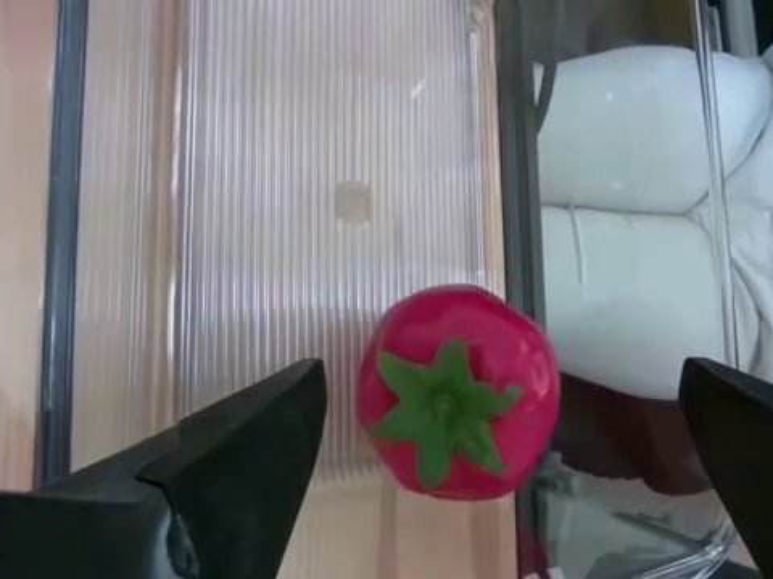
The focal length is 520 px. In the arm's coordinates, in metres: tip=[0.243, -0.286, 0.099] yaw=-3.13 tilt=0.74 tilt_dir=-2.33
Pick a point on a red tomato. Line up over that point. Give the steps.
Red tomato: at (458, 391)
Where the gripper would land: (425, 383)
Error right in the picture ~ 0.009 m
Error up in the picture ~ -0.002 m
Picture right, in the arm's axes = (cos(yaw), sin(yaw)) = (cos(-3.13), sin(-3.13)) = (-1.000, -0.012)
Picture up, in the arm's axes = (-sin(yaw), cos(yaw)) = (0.012, -1.000)
Move = error right * picture right + error up * picture up = 0.009 * (-1.000, -0.012) + (-0.002) * (0.012, -1.000) = (-0.009, 0.002) m
Target = tip + move = (0.243, -0.286) + (-0.009, 0.002) = (0.234, -0.284) m
Length of the move = sqrt((-0.009)**2 + 0.002**2) = 0.009 m
Lined up to begin with (within 0.02 m)? 0.009 < 0.02, so yes
